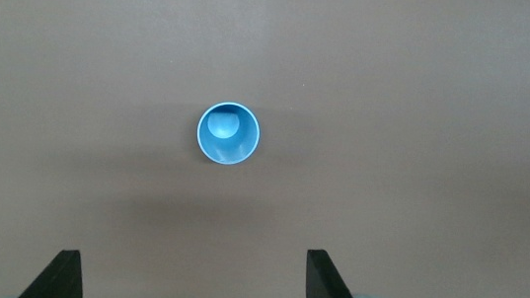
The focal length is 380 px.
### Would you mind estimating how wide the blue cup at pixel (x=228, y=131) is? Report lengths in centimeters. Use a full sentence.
The real width of the blue cup at pixel (x=228, y=131) is roughly 8.8 cm.

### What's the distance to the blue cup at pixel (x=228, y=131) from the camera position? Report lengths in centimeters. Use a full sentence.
From the viewpoint of this photo, the blue cup at pixel (x=228, y=131) is 57.5 cm away.

